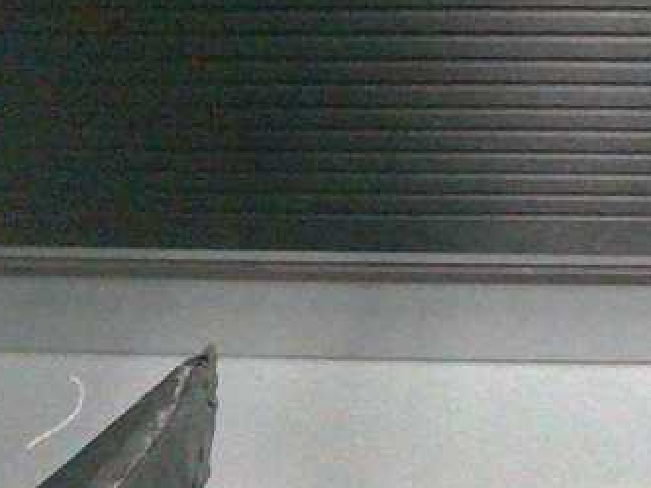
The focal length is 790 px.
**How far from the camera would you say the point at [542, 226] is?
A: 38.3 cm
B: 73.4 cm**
B

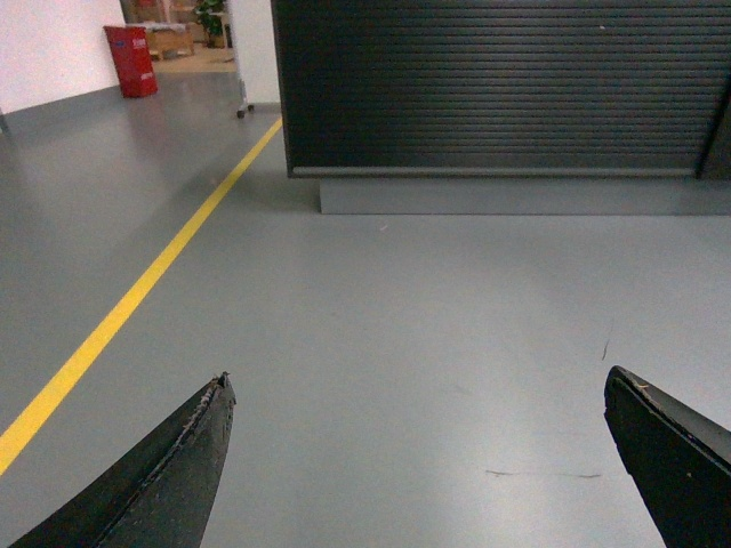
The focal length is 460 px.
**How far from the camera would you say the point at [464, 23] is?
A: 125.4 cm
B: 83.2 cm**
A

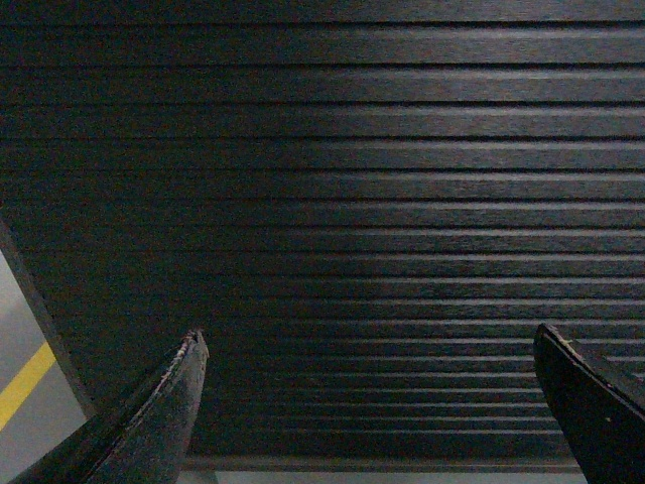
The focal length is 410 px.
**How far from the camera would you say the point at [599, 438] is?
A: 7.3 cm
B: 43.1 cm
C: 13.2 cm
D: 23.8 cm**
A

